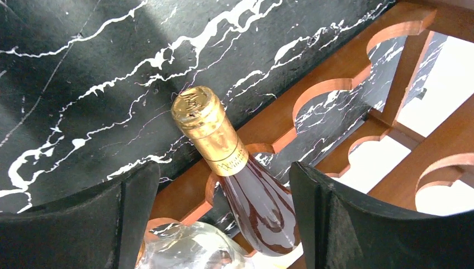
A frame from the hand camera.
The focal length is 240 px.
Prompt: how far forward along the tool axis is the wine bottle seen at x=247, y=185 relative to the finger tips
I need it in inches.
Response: 0.4 inches.

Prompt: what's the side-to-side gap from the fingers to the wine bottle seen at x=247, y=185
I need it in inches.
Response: Right 0.6 inches.

